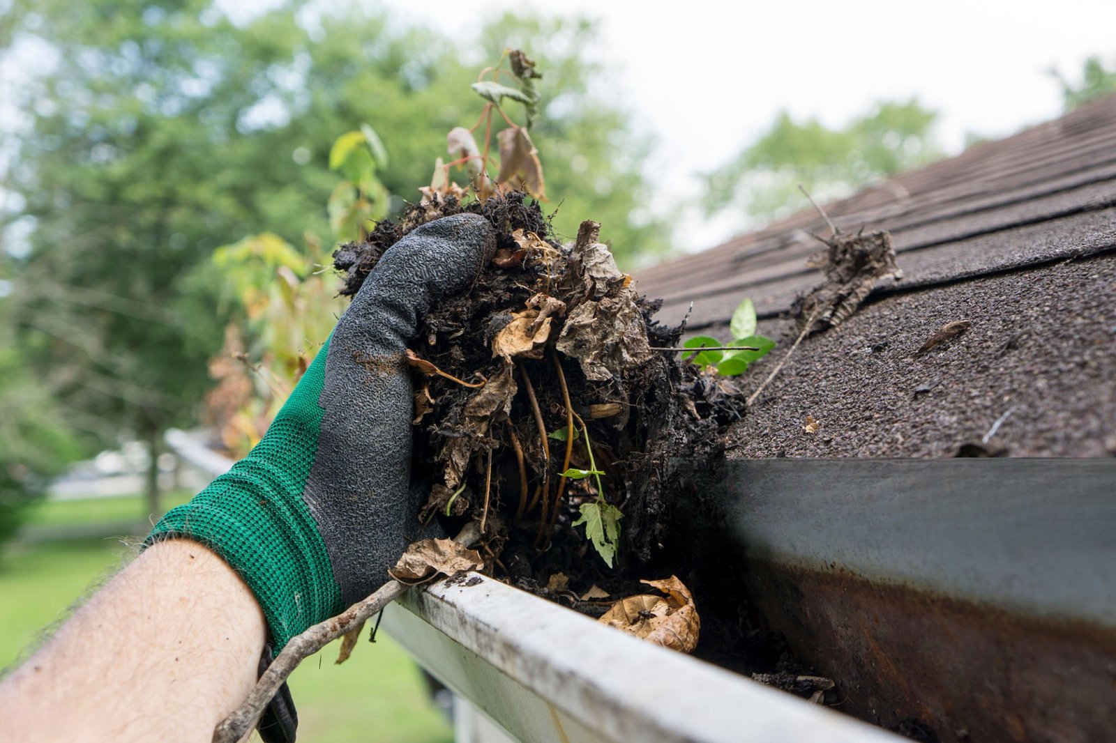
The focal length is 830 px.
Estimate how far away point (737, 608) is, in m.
0.29
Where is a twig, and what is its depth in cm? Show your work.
Pixel: (312, 647)
Opposite edges: (213, 734), (470, 522)
Size in the image = sqrt((470 - 213)**2 + (734 - 522)**2) = 333 px
Actual size ~ 10.8 cm
Distance = focal length * actual size / size in the image = 830 * 10.8 / 333 = 26.9 cm
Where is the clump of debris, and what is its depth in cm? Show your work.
Pixel: (552, 403)
Opposite edges: (452, 195), (630, 590)
Size in the image = sqrt((630 - 452)**2 + (590 - 195)**2) = 433 px
Actual size ~ 16.1 cm
Distance = focal length * actual size / size in the image = 830 * 16.1 / 433 = 30.9 cm
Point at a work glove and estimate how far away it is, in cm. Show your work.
Pixel: (338, 449)
Opposite edges: (275, 649), (459, 215)
Size in the image = sqrt((459 - 275)**2 + (649 - 215)**2) = 471 px
Actual size ~ 17.4 cm
Distance = focal length * actual size / size in the image = 830 * 17.4 / 471 = 30.7 cm
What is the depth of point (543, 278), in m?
0.32
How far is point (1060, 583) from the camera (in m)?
0.20
